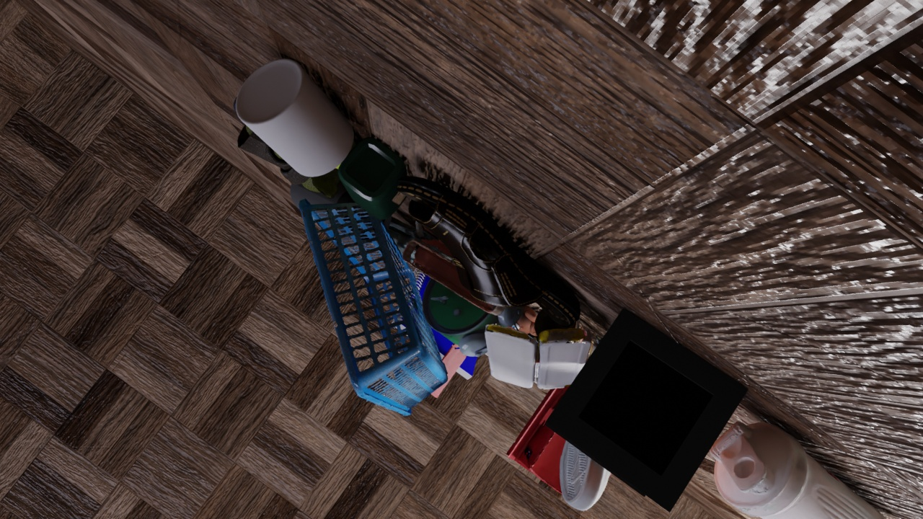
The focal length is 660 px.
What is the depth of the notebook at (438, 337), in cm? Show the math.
Endpoints: (412, 270), (473, 372)
True span ≈ 21.9 cm
Apparent span = √((473 − 412)² + (372 − 270)²) = 119 px
Depth = focal length × true span / apparent span = 660 × 21.9 / 119 = 121.5 cm
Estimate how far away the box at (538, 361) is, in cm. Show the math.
Endpoints: (486, 345), (593, 350)
True span ≈ 13.7 cm
Apparent span = √((593 − 486)² + (350 − 345)²) = 107 px
Depth = focal length × true span / apparent span = 660 × 13.7 / 107 = 84.5 cm
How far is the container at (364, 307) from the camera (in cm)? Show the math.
Endpoints: (340, 204), (410, 414)
True span ≈ 31.3 cm
Apparent span = √((410 − 340)² + (414 − 204)²) = 221 px
Depth = focal length × true span / apparent span = 660 × 31.3 / 221 = 93.5 cm
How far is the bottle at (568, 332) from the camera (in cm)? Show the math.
Endpoints: (537, 341), (596, 341)
True span ≈ 8.0 cm
Apparent span = 596 − 537 = 59 px
Depth = focal length × true span / apparent span = 660 × 8.0 / 59 = 89.5 cm
